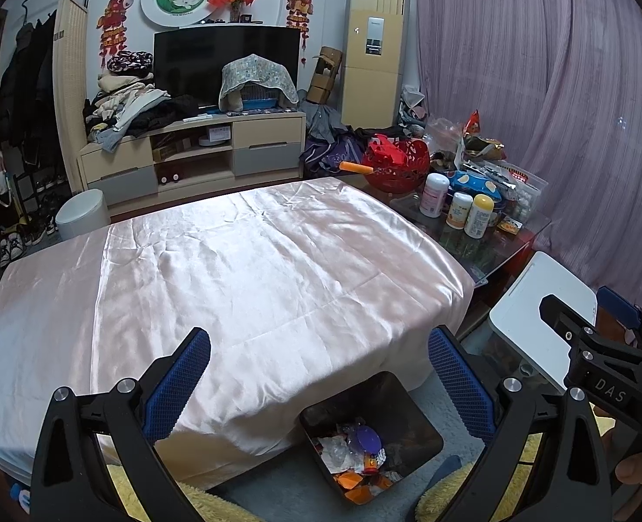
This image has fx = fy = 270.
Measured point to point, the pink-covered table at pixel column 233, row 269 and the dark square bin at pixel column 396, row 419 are 42 cm apart.
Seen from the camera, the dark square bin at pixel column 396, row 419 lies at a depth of 46 cm.
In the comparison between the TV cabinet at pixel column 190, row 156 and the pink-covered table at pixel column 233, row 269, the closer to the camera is the pink-covered table.
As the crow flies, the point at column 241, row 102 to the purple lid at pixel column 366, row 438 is 176 cm.
